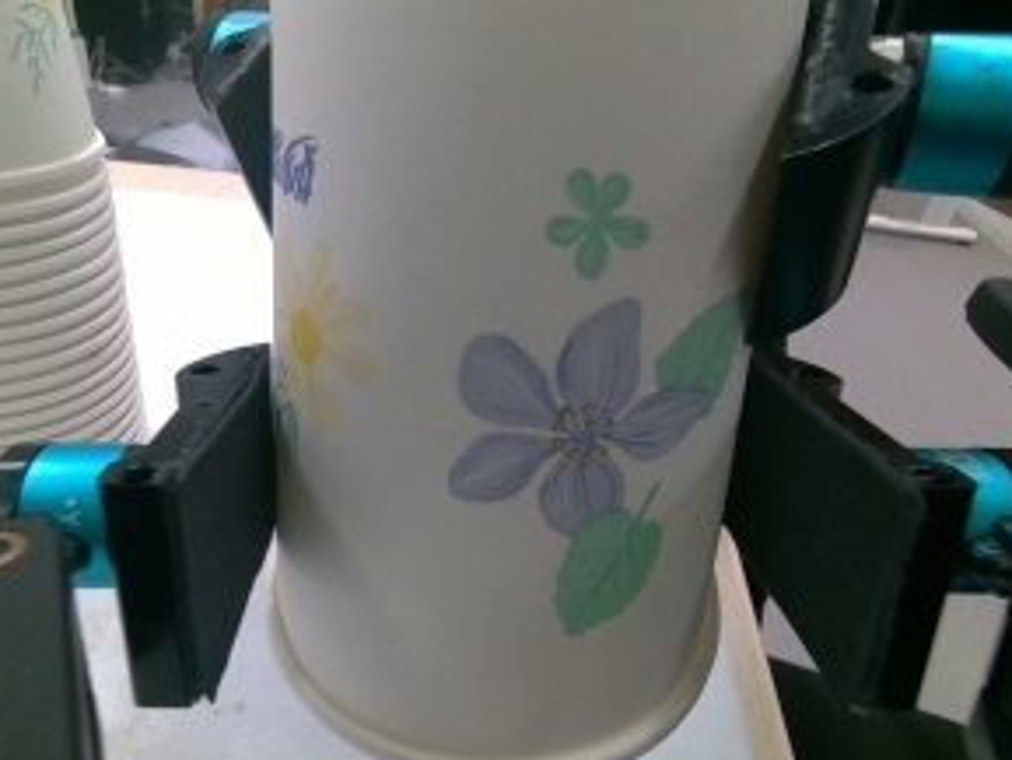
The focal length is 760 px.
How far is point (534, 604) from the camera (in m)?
0.082
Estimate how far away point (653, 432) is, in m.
0.077
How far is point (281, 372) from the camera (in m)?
0.089
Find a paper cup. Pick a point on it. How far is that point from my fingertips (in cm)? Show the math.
Where the fingertips would meet: at (495, 441), depth ≈ 11.4 cm
Paper cup: at (530, 117), depth ≈ 6.4 cm
Forward = object depth − fingertip depth = 6.4 − 11.4 = -5.0 cm
Right of the fingertips ≈ -0.1 cm
Down from the fingertips ≈ -3.0 cm
Total distance = √(forward² + right² + down²) = √((-5.0)² + (-0.1)² + (-3.0)²) = 5.8 cm
